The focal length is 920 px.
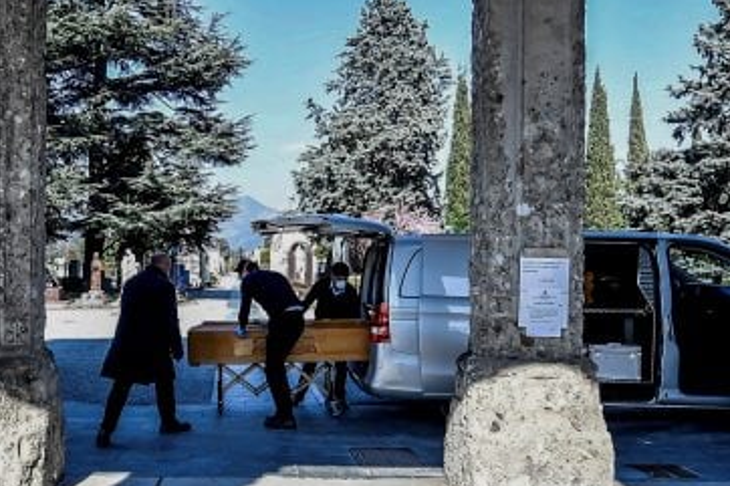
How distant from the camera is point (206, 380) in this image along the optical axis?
1356 centimetres

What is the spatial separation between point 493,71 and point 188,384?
26.5ft

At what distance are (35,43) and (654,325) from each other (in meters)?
6.54

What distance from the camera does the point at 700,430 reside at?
379 inches

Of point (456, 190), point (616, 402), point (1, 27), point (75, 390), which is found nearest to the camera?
point (1, 27)

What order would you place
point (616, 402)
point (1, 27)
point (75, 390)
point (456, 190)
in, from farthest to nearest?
1. point (456, 190)
2. point (75, 390)
3. point (616, 402)
4. point (1, 27)

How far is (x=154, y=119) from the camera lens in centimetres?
2863

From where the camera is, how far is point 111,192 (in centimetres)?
2845

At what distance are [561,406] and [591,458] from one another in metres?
0.37

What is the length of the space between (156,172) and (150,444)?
827 inches

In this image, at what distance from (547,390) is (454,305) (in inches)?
142

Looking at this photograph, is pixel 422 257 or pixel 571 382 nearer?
pixel 571 382

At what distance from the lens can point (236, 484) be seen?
6.45 metres

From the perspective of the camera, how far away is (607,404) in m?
9.26

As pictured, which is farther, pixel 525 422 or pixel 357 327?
pixel 357 327

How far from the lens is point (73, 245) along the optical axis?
1642 inches

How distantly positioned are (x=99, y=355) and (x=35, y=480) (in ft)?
32.1

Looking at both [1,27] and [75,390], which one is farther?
[75,390]

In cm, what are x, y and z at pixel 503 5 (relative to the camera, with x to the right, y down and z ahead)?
(92, -160, 616)

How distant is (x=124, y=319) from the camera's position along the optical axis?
8.49m

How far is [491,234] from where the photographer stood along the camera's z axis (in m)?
6.26

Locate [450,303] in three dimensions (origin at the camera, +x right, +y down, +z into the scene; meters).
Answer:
(0.88, 0.62, 9.60)

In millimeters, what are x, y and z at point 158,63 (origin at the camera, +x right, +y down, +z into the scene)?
(-6544, -5680, 28501)
